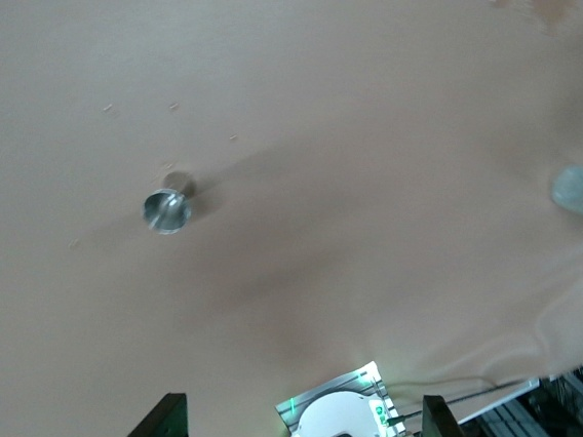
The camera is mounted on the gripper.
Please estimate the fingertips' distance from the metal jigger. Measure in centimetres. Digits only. 33.4
